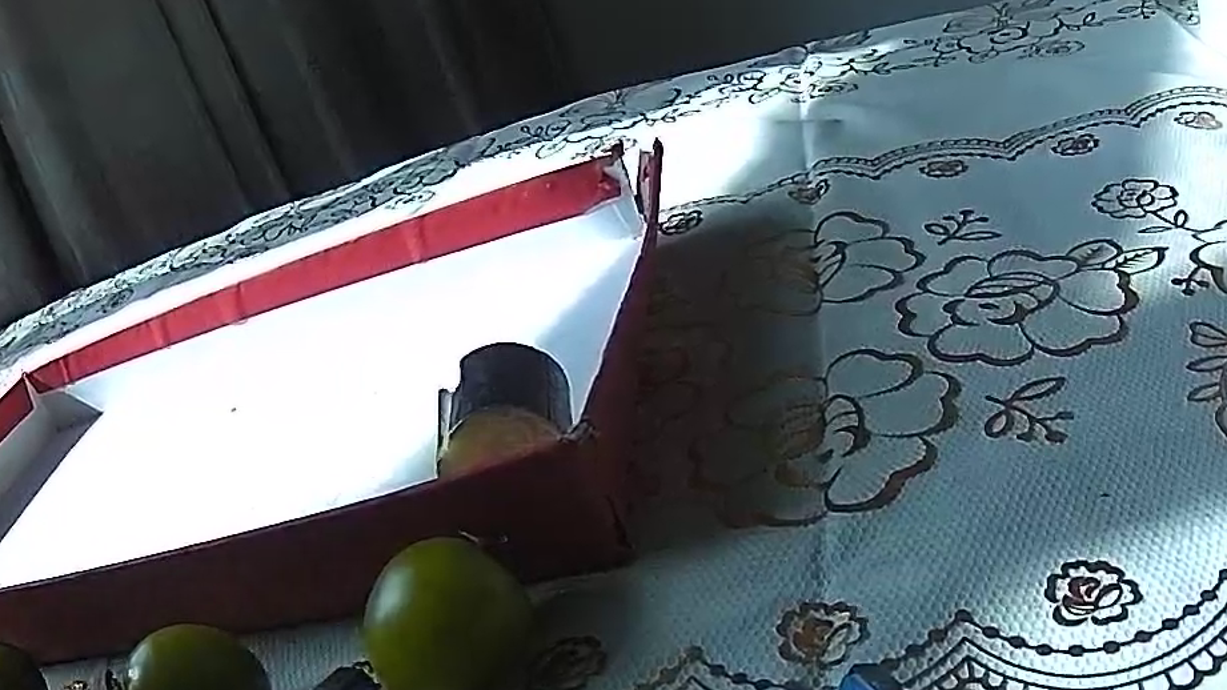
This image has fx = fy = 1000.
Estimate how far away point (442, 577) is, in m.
0.195
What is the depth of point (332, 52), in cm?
104.6
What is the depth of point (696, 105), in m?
0.539
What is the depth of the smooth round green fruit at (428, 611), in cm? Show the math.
Physical span ~ 3.2 cm
Endpoints: (384, 567), (497, 680)
Apparent span = sqrt((497 - 384)**2 + (680 - 567)**2) = 160 px
Distance from the camera = focal length * physical span / apparent span = 1000 * 3.2 / 160 = 20.0 cm
